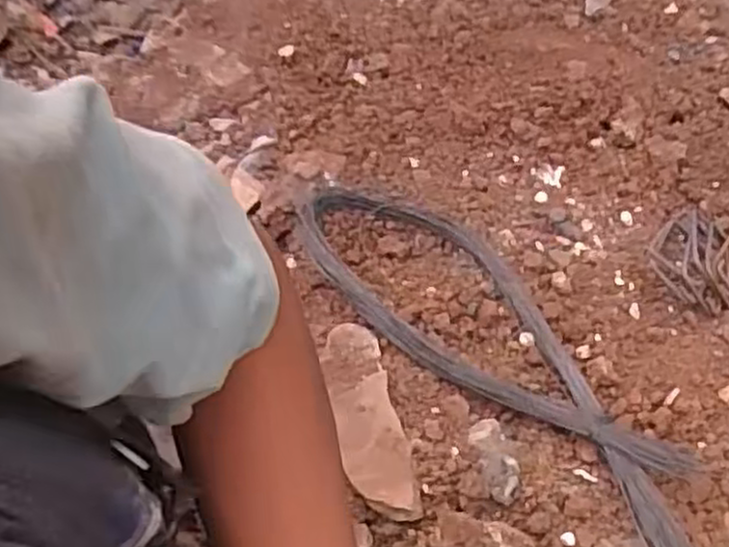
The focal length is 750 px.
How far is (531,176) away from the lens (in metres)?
0.763

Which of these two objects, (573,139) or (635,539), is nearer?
(635,539)

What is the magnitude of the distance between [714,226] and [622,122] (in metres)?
0.159

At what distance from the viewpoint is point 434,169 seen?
0.788 meters

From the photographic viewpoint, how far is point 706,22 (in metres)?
0.984

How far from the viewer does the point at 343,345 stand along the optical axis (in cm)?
63.3

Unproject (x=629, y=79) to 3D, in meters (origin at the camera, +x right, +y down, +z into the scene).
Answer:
(0.307, -0.224, 0.864)

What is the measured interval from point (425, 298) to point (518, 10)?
1.521 ft

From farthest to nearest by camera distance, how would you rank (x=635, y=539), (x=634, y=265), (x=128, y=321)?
(x=634, y=265)
(x=635, y=539)
(x=128, y=321)

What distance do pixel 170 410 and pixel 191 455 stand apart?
3.5 cm

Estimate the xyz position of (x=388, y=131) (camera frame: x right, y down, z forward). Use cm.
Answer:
(3.1, -14.5, 82.8)

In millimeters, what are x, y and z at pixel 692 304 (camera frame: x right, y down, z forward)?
(305, 26, 660)

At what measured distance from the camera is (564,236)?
702 millimetres

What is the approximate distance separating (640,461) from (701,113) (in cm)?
46.8

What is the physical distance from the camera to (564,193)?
74.3 centimetres

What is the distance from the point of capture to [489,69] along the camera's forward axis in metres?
0.871

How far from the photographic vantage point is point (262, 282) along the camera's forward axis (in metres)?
0.328

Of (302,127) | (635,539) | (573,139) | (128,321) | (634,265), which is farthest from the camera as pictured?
(302,127)

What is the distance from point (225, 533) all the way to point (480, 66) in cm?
66.4

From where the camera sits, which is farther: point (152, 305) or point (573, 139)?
point (573, 139)

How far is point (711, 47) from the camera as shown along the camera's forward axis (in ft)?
3.095

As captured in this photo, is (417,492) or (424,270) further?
(424,270)

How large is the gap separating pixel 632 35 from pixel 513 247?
16.55 inches
